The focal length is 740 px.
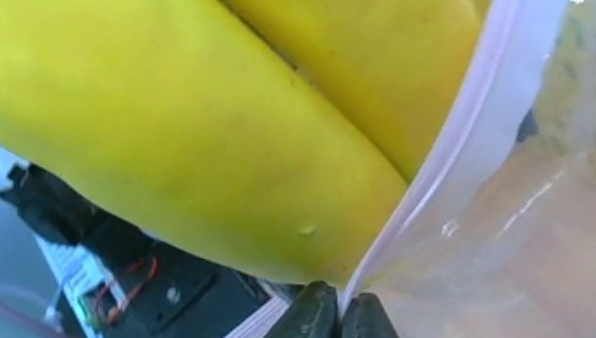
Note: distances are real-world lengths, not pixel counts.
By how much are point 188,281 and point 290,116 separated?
492mm

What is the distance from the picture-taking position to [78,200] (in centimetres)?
57.9

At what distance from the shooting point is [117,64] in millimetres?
111

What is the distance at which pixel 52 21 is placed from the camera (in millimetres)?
106

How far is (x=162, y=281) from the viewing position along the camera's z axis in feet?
2.027

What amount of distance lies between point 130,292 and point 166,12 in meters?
0.547

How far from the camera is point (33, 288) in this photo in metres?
0.717

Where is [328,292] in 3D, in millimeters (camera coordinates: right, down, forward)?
(6, 24, 142)

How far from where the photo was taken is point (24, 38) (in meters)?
0.105

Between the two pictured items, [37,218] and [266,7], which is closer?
[266,7]

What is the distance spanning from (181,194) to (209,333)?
1.508 ft

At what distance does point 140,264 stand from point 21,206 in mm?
118

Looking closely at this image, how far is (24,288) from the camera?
0.722 meters

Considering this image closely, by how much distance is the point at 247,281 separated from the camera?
1.889 feet

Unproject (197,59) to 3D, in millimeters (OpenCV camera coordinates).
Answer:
(-15, -17, 117)

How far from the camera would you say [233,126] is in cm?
12.3

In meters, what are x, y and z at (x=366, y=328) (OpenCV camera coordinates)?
(0.011, 0.026, 0.117)
